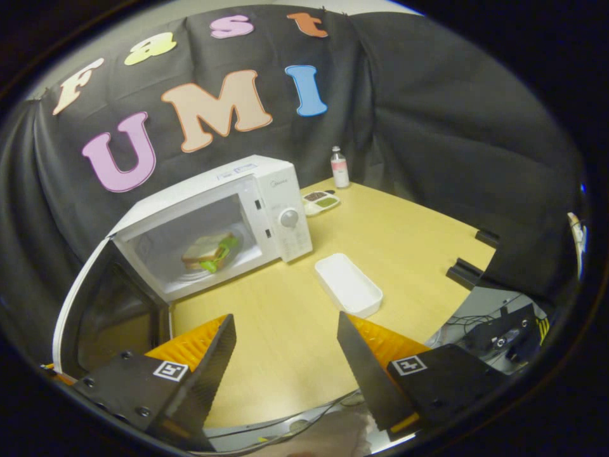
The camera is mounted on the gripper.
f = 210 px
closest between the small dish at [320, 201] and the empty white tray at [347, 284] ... empty white tray
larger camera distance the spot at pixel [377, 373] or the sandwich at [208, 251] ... sandwich at [208, 251]
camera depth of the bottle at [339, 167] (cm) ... 74.7
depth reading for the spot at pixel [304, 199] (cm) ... 75.8
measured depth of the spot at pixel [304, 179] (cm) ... 86.8
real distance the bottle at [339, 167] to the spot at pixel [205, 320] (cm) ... 72.1
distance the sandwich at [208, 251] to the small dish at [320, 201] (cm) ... 43.8
